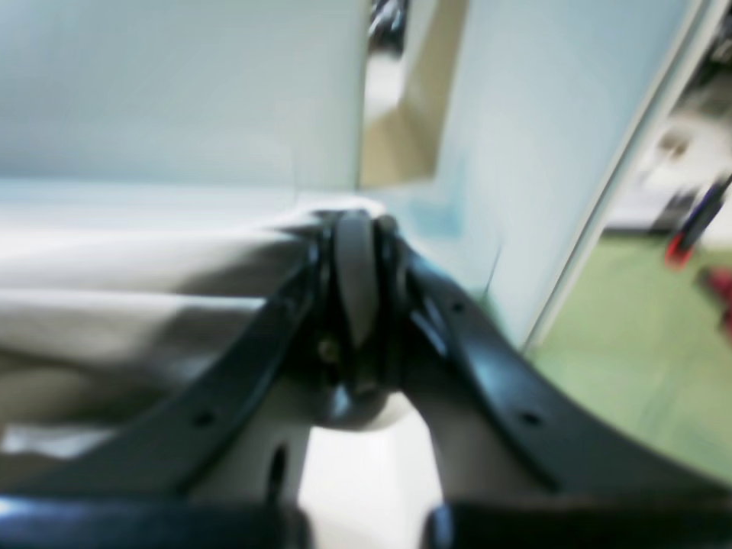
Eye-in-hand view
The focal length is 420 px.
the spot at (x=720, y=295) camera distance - 58.0 centimetres.
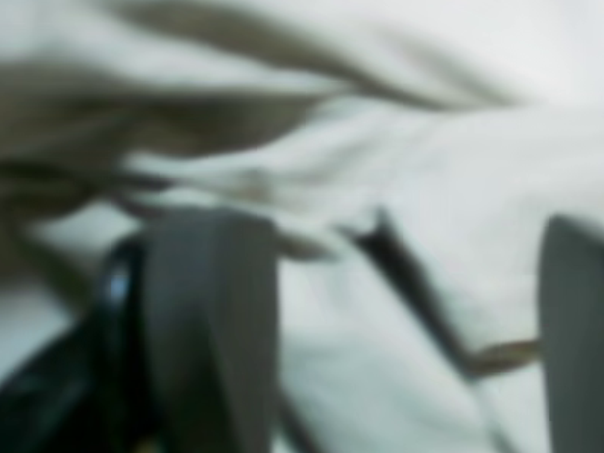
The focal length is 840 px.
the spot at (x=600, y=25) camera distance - 27.7 centimetres.
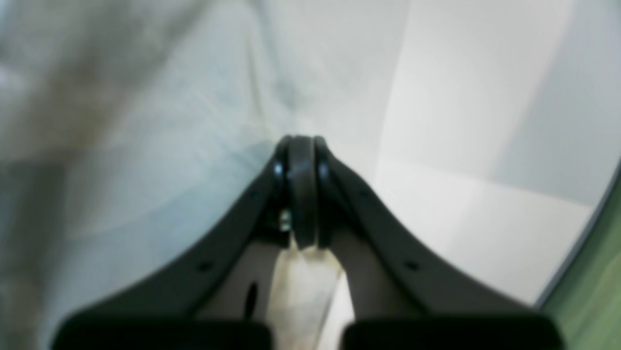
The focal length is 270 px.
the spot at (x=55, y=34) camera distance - 10.1 centimetres.
